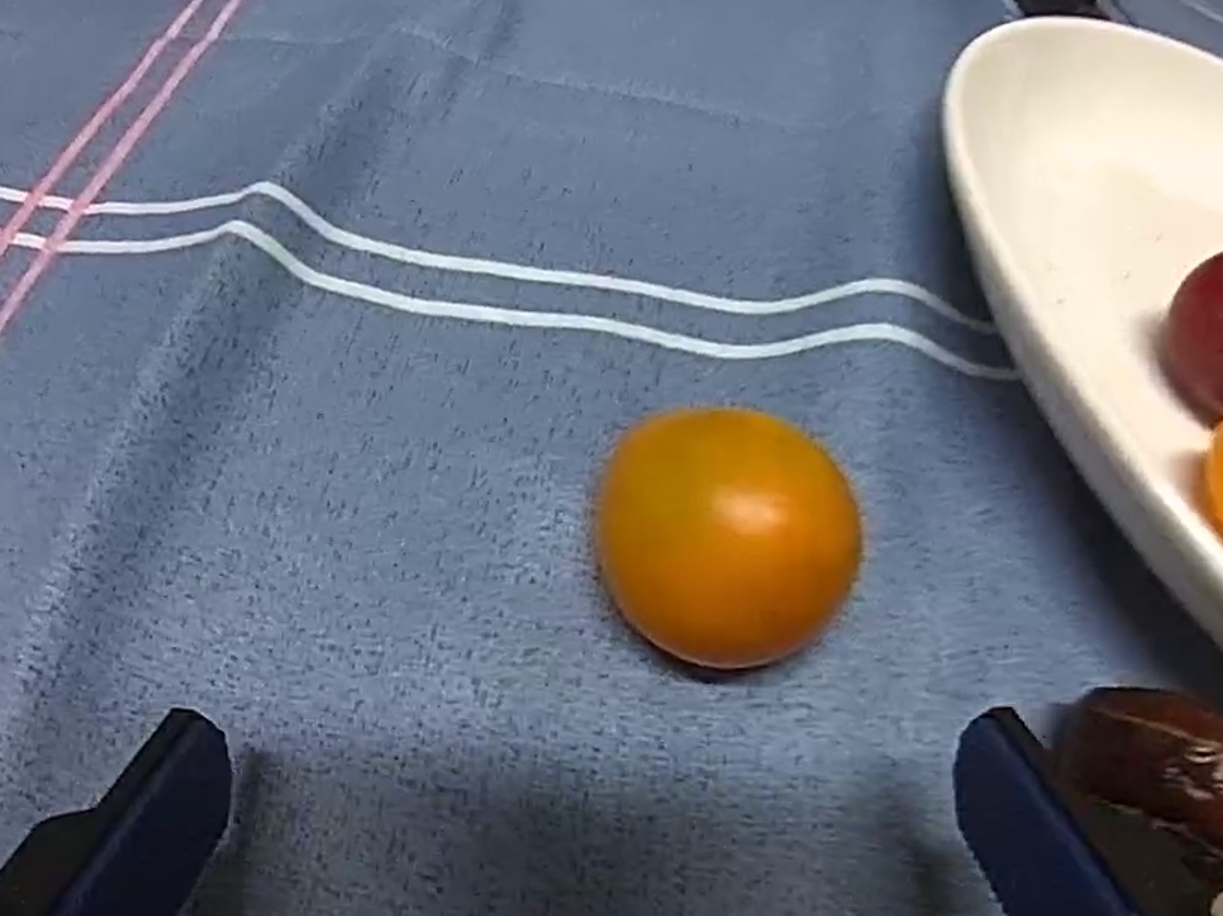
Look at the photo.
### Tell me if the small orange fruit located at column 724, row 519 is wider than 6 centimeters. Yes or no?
no

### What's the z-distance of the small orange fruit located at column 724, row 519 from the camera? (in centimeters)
12.1 centimeters

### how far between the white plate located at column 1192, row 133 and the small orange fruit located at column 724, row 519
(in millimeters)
237 millimeters

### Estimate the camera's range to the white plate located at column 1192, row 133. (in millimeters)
235 millimeters

